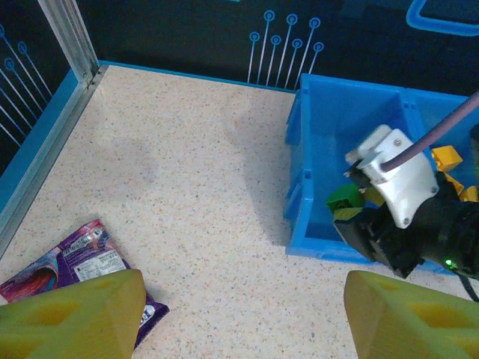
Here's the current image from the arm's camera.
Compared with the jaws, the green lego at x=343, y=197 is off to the right.
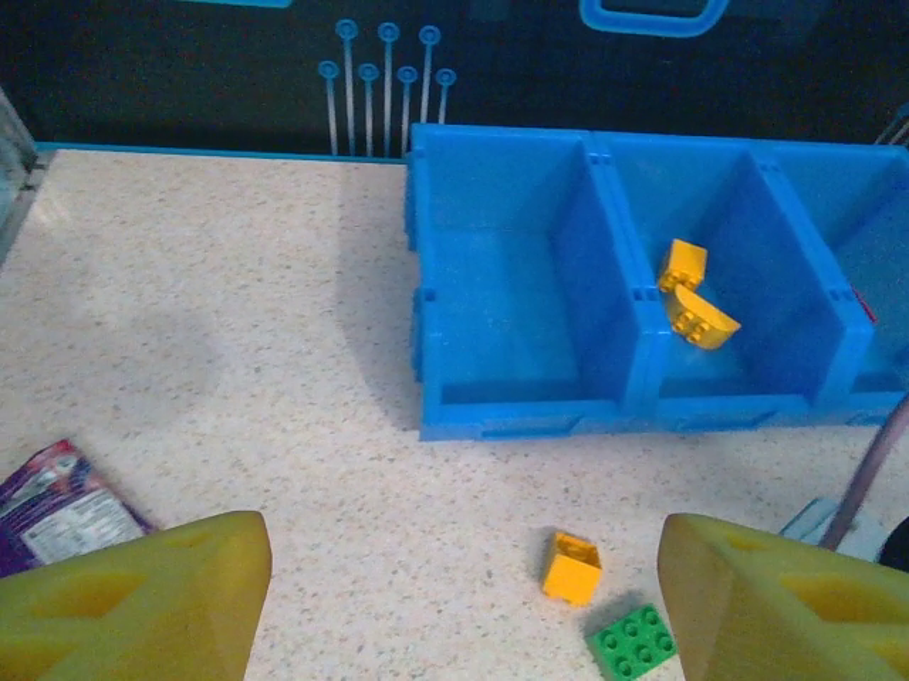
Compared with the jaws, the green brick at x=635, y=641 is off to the right.
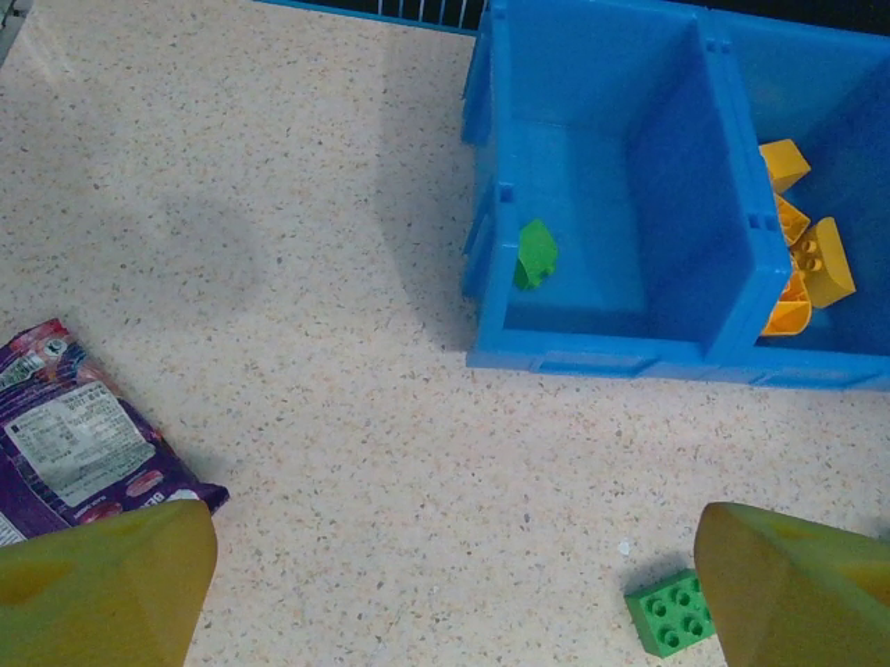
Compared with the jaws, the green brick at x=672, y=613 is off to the right.
